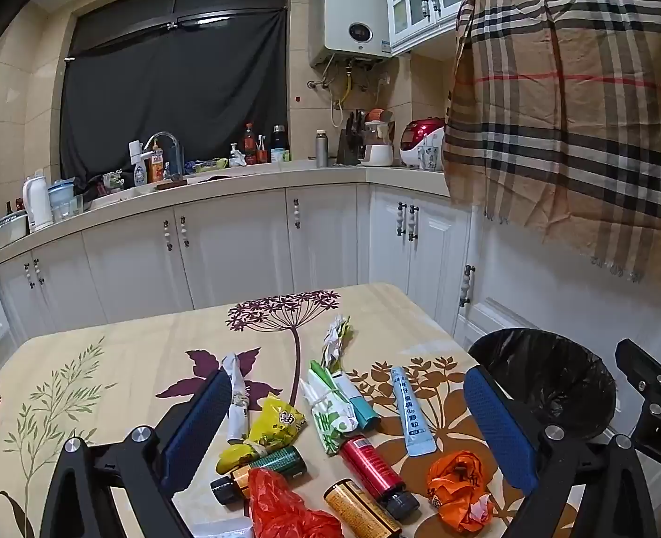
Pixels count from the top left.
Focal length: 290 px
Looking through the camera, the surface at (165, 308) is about 1.054 m away.
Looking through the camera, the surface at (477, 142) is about 0.539 m away.
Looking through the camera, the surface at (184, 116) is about 1.328 m away.
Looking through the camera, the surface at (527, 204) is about 0.436 m away.
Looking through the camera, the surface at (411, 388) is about 0.250 m away.
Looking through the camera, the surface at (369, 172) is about 1.103 m away.
